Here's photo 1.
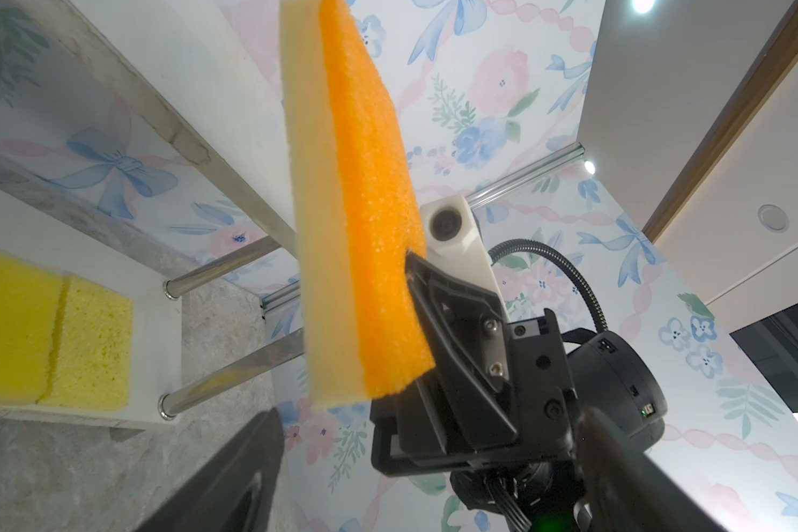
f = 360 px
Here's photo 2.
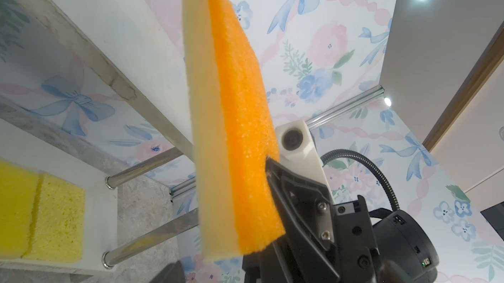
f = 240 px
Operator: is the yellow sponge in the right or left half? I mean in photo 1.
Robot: Left
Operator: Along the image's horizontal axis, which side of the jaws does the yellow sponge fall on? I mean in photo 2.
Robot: Left
